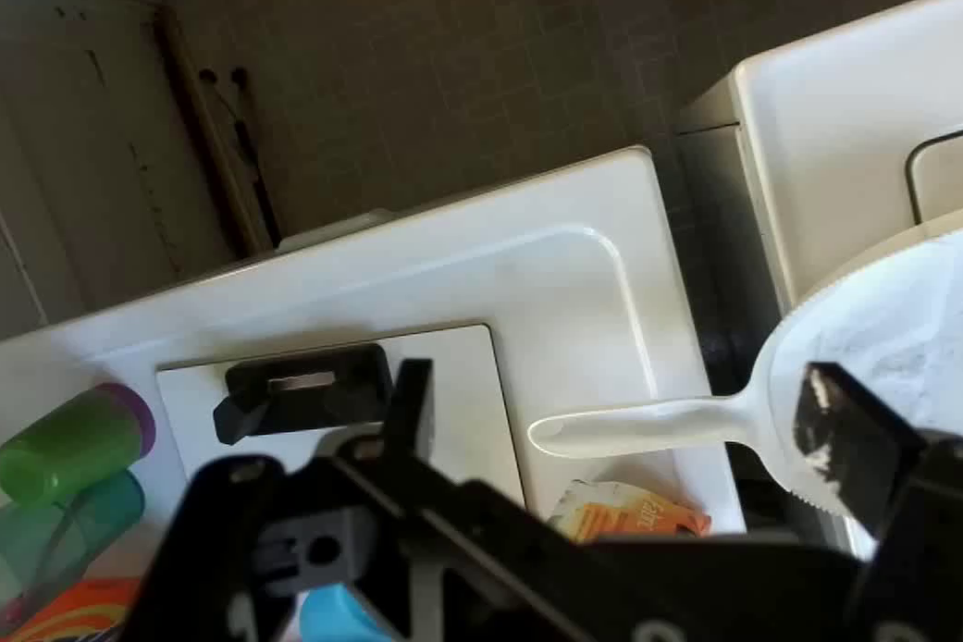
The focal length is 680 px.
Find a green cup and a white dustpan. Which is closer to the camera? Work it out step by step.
Green cup: at (74, 444), depth ~ 54.7 cm
White dustpan: at (656, 426), depth ~ 43.1 cm
Comparison: 43.1 < 54.7
Closer: white dustpan
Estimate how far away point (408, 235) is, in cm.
50.6
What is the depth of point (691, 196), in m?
1.32
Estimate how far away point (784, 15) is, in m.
1.22
